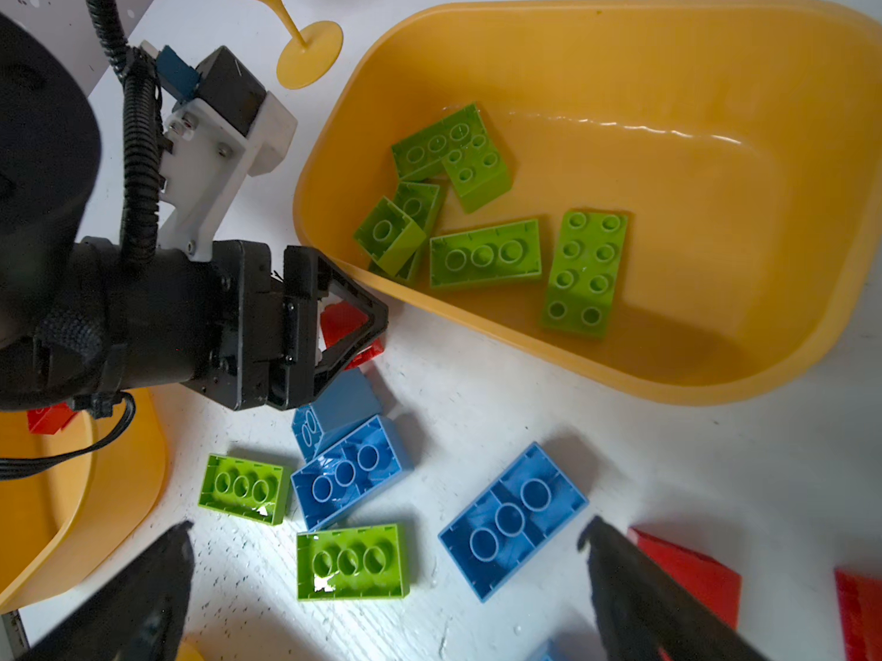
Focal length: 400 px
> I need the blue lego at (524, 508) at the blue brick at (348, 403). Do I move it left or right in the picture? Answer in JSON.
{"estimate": "left"}
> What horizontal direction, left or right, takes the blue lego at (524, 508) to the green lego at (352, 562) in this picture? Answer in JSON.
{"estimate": "left"}
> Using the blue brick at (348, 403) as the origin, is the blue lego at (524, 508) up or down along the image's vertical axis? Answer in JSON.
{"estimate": "down"}
